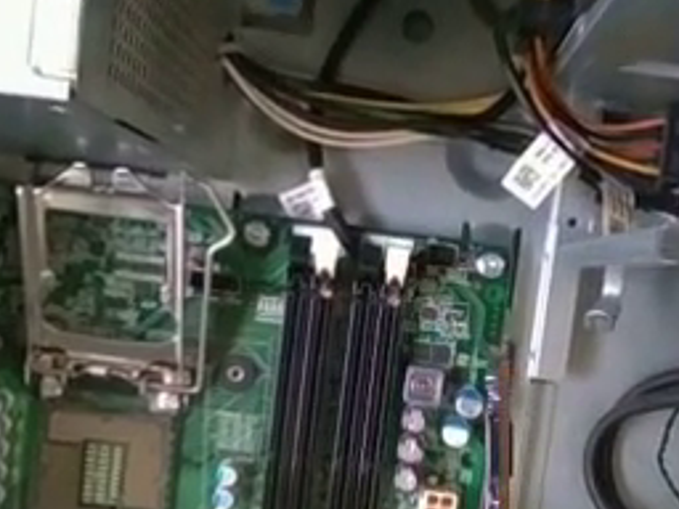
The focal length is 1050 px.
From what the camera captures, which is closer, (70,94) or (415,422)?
(70,94)

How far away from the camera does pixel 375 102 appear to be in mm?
324

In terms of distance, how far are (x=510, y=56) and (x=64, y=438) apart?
0.18 metres

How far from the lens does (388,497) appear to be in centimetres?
31.7

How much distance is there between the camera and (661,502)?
0.33 m

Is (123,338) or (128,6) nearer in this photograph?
(128,6)

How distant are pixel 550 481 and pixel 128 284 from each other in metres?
0.15

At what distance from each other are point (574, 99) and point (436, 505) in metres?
0.13

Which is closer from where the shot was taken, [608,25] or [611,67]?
[608,25]

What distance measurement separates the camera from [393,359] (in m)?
0.32

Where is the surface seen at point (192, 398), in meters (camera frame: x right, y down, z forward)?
(-0.045, 0.045, 0.327)

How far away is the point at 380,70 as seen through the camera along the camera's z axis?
334 millimetres

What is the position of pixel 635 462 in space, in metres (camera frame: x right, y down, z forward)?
(0.097, 0.068, 0.332)

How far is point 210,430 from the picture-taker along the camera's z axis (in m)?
0.33

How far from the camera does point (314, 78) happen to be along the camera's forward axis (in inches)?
13.18

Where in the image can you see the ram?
(505, 497)

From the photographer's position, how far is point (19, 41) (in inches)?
7.32

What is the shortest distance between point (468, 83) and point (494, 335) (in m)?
0.08
